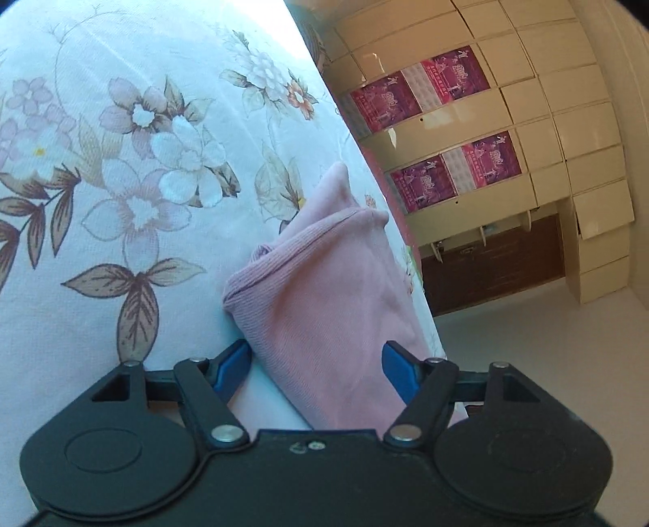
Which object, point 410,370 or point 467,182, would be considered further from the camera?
point 467,182

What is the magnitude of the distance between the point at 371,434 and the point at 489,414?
0.031 metres

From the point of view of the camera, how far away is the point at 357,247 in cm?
28.5

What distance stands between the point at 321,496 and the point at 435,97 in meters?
2.502

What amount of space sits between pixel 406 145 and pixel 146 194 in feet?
7.984

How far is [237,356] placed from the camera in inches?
5.05

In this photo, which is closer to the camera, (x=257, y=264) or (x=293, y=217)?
(x=257, y=264)

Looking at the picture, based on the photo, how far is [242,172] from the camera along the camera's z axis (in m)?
0.182

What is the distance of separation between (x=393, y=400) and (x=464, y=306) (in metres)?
3.558

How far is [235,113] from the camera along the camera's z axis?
0.189 m

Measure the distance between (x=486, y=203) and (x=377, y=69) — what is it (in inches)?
56.06

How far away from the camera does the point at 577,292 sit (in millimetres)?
2399

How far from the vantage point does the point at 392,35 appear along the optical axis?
169.7 cm

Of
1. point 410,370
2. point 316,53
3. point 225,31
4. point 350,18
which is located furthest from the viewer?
point 350,18

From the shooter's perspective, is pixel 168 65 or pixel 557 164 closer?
pixel 168 65

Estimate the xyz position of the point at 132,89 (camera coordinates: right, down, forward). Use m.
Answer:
(-0.097, -0.098, 0.114)

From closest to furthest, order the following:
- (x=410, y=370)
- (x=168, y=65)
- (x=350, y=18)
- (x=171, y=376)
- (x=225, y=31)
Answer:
(x=171, y=376) → (x=410, y=370) → (x=168, y=65) → (x=225, y=31) → (x=350, y=18)

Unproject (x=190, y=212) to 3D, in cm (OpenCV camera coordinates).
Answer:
(-6.3, -3.2, 13.8)

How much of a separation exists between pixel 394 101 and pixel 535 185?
1380 mm

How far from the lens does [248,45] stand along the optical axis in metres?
0.232

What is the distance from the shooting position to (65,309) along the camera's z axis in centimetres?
7.6

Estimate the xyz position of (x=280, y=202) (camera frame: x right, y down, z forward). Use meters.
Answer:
(-0.026, -0.053, 0.211)

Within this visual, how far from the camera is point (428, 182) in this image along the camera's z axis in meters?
2.305
